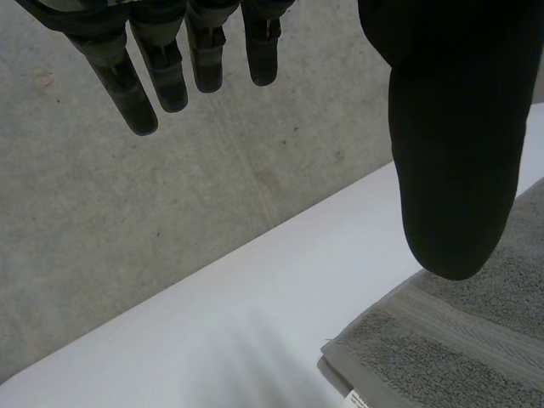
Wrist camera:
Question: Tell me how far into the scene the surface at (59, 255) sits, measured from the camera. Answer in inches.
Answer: 22.4in

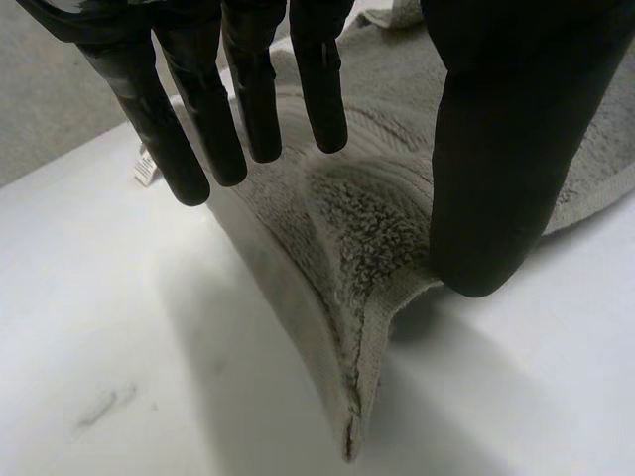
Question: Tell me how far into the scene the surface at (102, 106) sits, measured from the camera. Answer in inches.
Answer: 23.9in

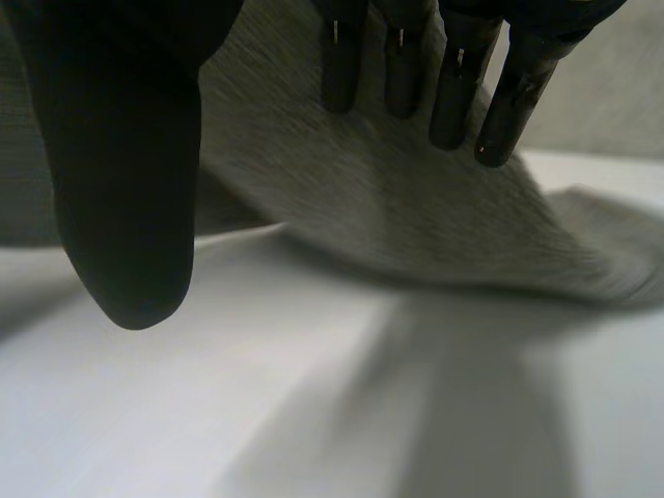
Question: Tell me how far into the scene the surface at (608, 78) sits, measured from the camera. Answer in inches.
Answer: 20.5in

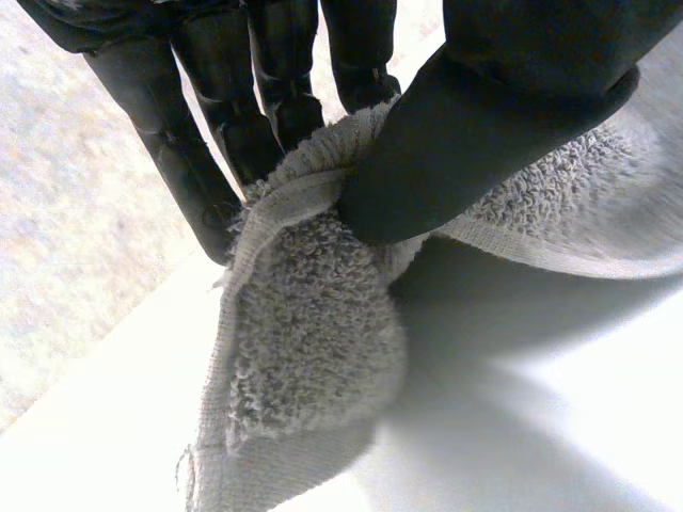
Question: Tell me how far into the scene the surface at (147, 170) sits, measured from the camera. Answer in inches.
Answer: 22.8in

